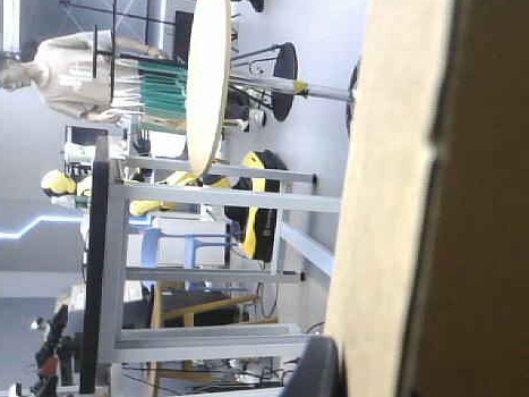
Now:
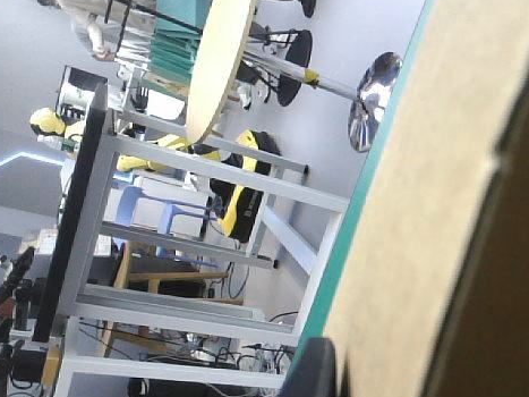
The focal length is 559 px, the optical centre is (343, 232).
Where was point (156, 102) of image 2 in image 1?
[159, 142]
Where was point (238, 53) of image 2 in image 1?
[225, 80]
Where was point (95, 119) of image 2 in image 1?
[100, 172]
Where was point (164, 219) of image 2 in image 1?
[188, 254]
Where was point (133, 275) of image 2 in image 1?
[167, 313]
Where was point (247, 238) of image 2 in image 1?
[270, 257]
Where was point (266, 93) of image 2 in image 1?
[262, 112]
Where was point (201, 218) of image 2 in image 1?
[222, 246]
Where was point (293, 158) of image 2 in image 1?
[300, 170]
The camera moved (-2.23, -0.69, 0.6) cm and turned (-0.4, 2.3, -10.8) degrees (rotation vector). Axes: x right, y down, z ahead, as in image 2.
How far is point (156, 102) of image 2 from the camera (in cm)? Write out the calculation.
In image 1: (159, 142)
Lens distortion: small
With the camera's turn undone = (159, 142) rotated by (0.4, -2.3, 10.8) degrees = (155, 101)
Shift in x = 155 − 156 = -1 px, too small to triangulate
Depth ≈ 345.9 cm
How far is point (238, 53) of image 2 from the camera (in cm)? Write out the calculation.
In image 1: (225, 80)
Lens distortion: small
With the camera's turn undone = (225, 80) rotated by (0.4, -2.3, 10.8) degrees = (233, 53)
Shift in x = 233 − 238 = -5 px, too small to triangulate
Depth ≈ 202.3 cm
